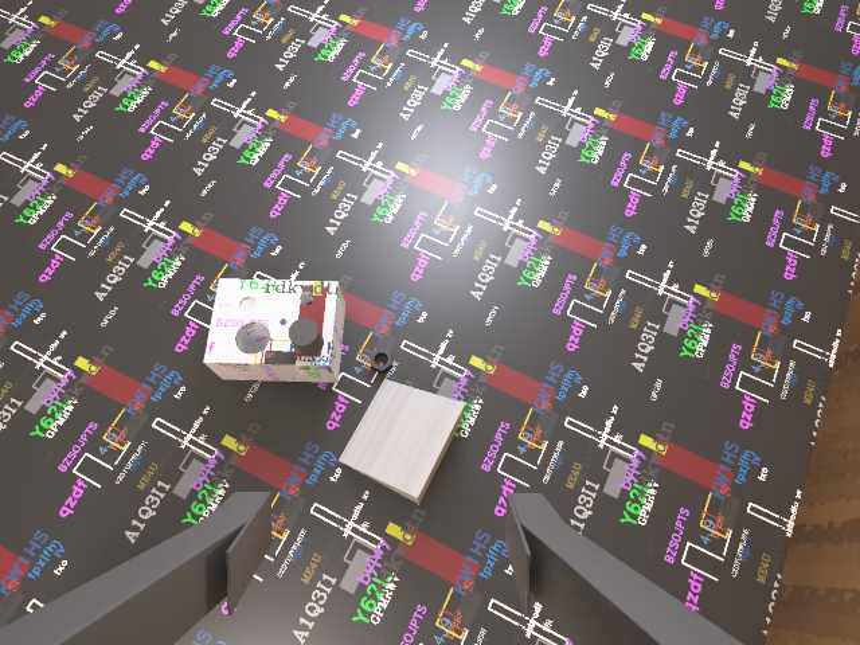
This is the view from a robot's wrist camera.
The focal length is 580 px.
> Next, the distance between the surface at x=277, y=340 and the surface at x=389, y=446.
Around 129 millimeters
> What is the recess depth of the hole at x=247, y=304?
Around 4 millimeters
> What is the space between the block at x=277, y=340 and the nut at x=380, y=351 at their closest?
Around 28 millimeters
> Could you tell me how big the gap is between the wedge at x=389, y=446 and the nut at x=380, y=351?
Around 5 millimeters
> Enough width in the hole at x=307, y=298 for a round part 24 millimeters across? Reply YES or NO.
NO
